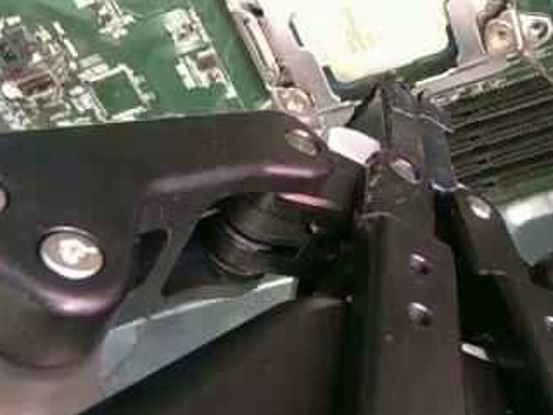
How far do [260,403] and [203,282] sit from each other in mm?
38

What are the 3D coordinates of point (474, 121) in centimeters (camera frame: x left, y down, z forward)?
(-6.8, -2.9, 23.0)

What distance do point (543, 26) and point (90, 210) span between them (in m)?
0.177

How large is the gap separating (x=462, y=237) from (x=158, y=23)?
0.474 ft

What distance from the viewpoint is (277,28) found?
0.211 m

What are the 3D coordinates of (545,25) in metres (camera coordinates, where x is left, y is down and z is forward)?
(-0.085, -0.058, 0.207)

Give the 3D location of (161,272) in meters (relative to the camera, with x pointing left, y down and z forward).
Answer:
(0.016, 0.009, 0.098)

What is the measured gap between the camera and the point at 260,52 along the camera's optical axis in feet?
0.711

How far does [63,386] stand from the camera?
0.071m

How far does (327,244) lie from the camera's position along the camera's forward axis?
0.368ft

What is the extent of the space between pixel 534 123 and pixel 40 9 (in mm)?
167

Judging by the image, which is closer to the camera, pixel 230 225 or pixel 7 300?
pixel 7 300

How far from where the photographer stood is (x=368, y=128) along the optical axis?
14.6 cm

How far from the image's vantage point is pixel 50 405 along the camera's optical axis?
0.069 meters

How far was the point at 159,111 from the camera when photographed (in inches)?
9.41

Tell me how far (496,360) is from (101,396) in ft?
0.165

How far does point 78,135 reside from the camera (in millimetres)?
88

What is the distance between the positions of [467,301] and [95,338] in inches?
2.22

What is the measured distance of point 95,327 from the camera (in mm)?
71

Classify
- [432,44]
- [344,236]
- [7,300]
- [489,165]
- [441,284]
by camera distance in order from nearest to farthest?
[7,300] < [441,284] < [344,236] < [432,44] < [489,165]

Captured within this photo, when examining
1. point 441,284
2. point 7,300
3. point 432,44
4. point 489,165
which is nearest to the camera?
point 7,300

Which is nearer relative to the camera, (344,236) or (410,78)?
(344,236)

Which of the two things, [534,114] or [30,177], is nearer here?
[30,177]
